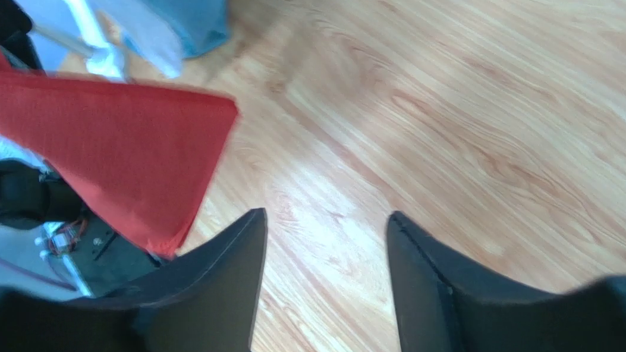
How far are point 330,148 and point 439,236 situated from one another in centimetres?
16.8

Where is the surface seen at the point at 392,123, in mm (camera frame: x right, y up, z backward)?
(95, 63, -455)

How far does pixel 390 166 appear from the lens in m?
0.449

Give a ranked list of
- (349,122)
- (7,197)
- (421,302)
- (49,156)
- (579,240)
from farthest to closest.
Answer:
1. (7,197)
2. (349,122)
3. (579,240)
4. (49,156)
5. (421,302)

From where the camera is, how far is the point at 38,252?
2.200 feet

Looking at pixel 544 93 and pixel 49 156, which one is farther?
pixel 544 93

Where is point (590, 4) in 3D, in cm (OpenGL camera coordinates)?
(29.0, 17.9, -38.5)

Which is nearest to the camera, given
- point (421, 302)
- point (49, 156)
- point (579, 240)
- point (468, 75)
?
point (421, 302)

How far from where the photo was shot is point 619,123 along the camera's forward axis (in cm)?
36.2

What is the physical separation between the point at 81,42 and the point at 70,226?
29.3 centimetres

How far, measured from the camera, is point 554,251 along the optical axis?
371mm

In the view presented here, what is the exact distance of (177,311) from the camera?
0.219 feet

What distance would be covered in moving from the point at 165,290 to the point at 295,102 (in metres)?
0.452

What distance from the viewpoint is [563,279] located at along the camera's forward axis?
1.197ft

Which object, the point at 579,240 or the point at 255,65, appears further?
the point at 255,65

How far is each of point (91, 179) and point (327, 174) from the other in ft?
1.104

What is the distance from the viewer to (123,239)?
1.947 feet

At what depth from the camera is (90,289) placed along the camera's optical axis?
0.605 meters

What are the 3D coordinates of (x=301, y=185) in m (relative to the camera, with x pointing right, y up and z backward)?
(-0.015, -0.012, -0.492)

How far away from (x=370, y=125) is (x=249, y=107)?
0.178 m

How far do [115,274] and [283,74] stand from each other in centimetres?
39.4

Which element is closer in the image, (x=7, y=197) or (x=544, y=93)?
(x=544, y=93)

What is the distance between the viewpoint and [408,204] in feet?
1.426
